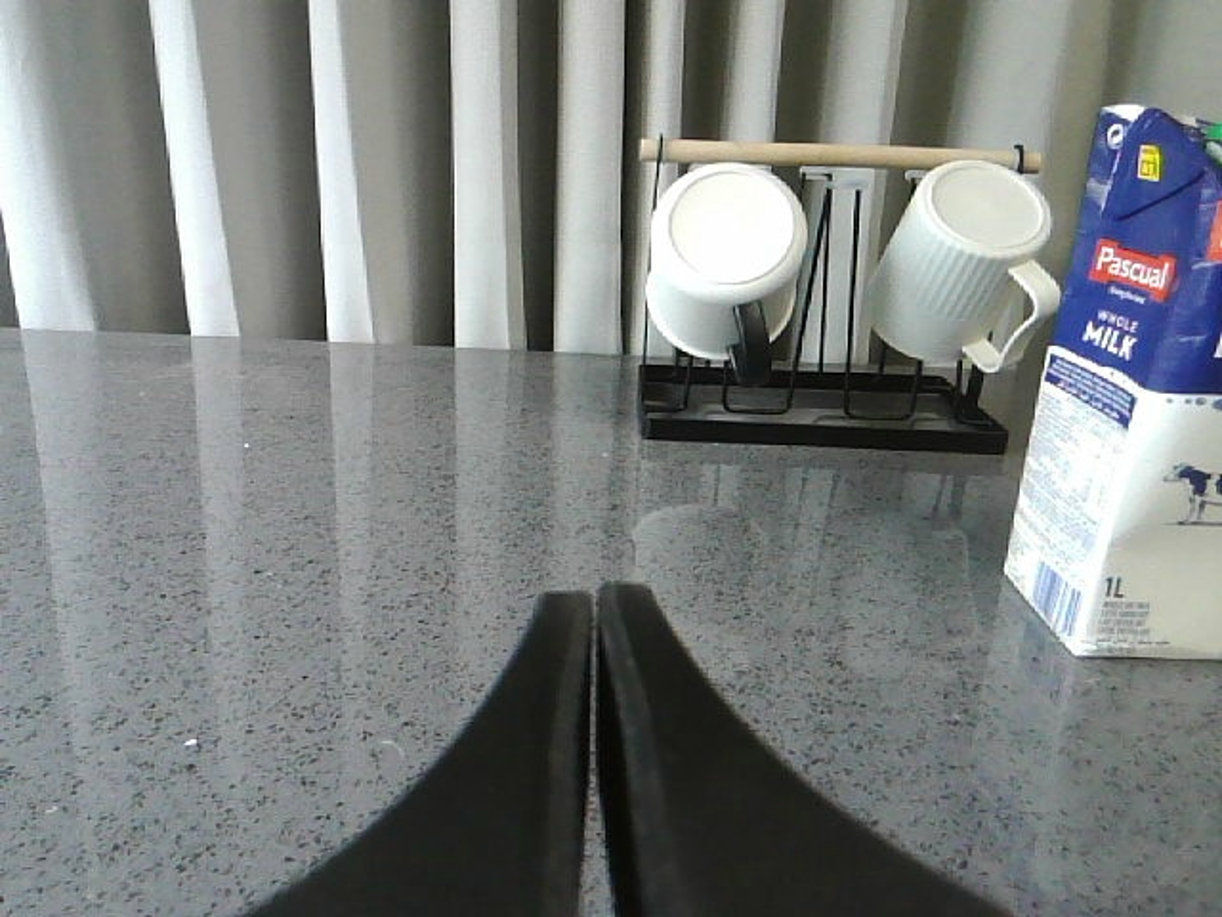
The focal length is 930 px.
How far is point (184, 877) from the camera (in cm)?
25.1
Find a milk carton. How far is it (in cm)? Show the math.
Pixel: (1114, 554)
Edge pixels: (1113, 107), (1113, 654)
Size in the image = 654 - 107 = 547 px
Real size: about 20.5 cm
Depth = focal length * real size / size in the image = 930 * 20.5 / 547 = 34.9 cm
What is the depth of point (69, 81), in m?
0.74
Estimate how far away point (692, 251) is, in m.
0.51
